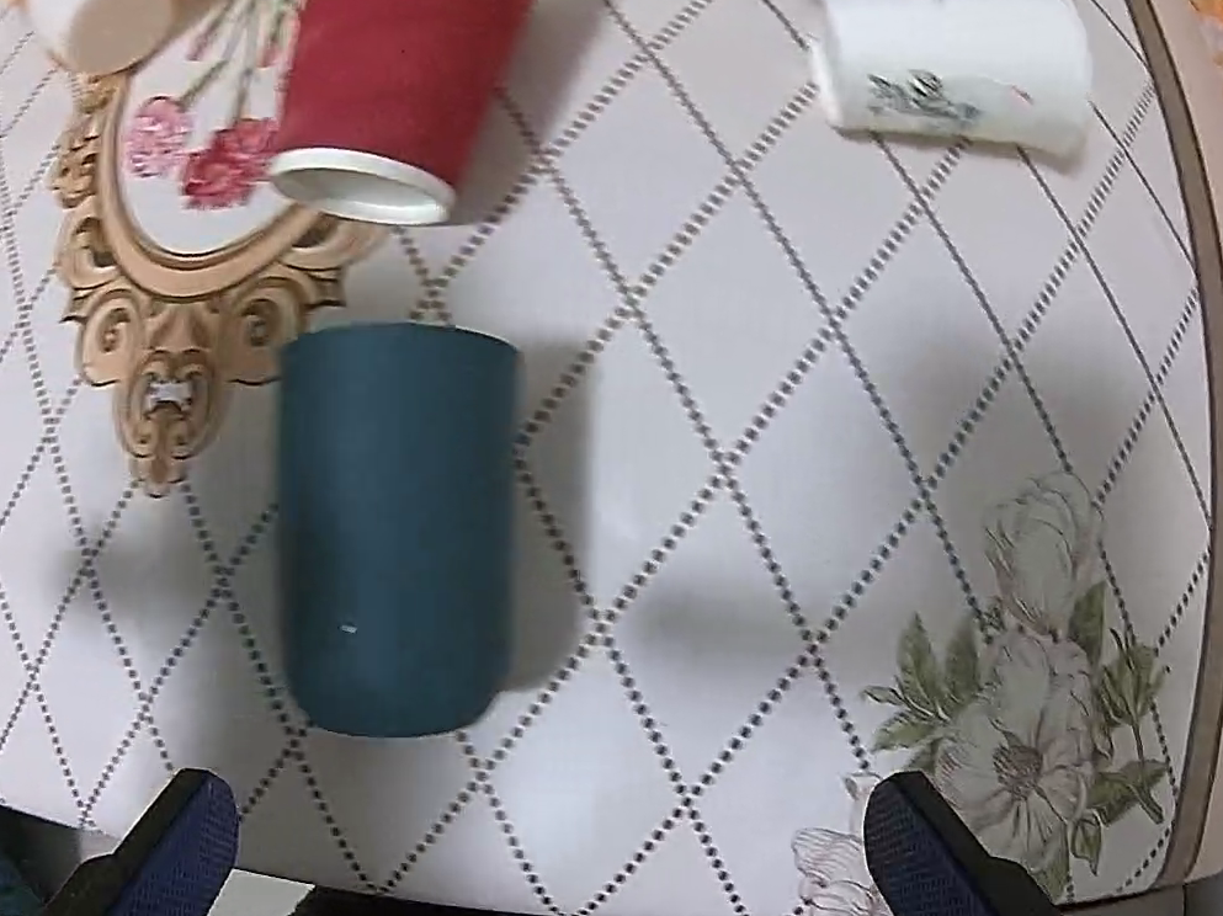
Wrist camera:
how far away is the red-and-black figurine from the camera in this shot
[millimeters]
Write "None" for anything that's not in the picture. None
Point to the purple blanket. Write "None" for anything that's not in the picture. None
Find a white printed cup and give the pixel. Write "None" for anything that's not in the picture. column 956, row 63
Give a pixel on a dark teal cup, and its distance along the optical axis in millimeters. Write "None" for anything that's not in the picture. column 398, row 537, 186mm
